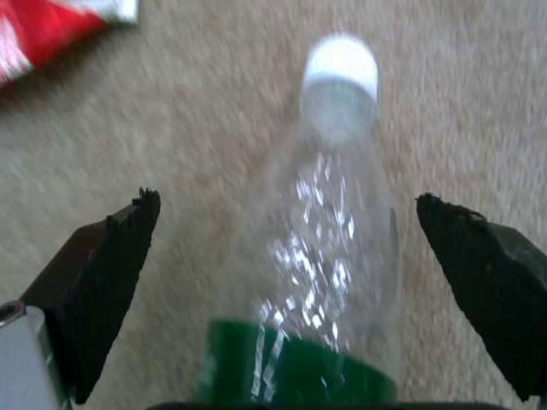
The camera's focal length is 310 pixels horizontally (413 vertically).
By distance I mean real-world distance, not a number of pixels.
point-to-point distance pixel (455,25)–pixel (472,276) ... 13.1 centimetres
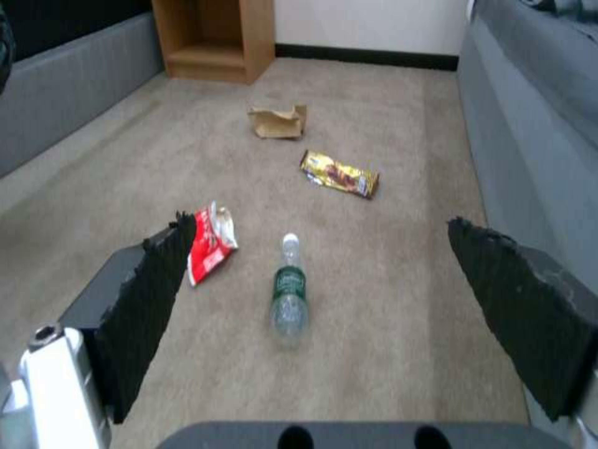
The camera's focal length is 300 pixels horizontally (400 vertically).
point-to-point distance the bottle at (289,294)–pixel (288,142) ... 52.3 centimetres
